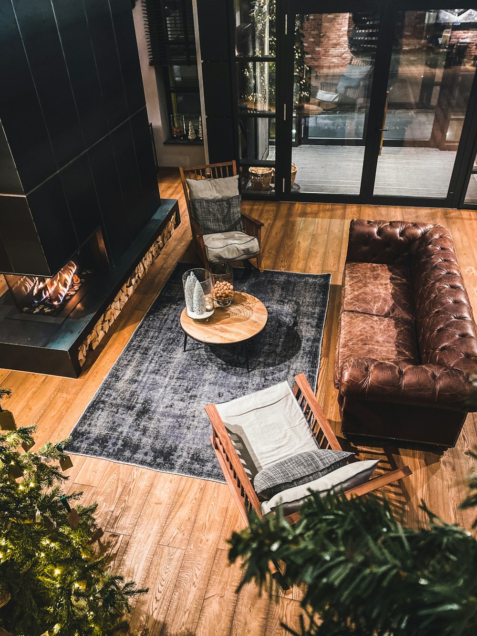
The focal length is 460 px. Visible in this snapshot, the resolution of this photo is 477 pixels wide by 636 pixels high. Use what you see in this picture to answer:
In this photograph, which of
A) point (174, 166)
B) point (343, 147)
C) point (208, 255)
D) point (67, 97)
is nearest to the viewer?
point (67, 97)

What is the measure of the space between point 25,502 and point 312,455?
4.12ft

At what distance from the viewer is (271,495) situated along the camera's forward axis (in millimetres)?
2025

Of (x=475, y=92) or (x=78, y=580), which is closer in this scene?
(x=78, y=580)

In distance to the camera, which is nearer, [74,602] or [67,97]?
[74,602]

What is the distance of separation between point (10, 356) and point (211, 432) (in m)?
1.72

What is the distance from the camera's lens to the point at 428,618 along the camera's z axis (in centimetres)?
48

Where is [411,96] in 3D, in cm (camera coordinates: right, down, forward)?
(196, -251, 518)

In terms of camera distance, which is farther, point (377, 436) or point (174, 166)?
point (174, 166)

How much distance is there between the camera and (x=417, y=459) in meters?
2.95

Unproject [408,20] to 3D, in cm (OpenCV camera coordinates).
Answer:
(178, -310, 478)

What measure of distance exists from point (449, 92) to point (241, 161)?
256cm

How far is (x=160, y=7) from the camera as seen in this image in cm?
595

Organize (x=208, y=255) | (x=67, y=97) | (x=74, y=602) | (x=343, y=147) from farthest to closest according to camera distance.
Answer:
(x=343, y=147), (x=208, y=255), (x=67, y=97), (x=74, y=602)

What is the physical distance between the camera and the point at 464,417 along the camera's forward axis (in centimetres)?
264

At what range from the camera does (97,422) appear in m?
3.26

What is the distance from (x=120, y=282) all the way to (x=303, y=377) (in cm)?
210

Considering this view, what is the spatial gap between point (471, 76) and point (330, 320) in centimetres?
324

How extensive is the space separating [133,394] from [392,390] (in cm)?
191

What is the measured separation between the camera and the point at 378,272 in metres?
3.81

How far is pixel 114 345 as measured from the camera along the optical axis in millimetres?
3984

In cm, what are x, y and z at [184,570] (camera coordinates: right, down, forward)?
(-29, 134, 243)

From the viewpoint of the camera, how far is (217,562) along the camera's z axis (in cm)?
246
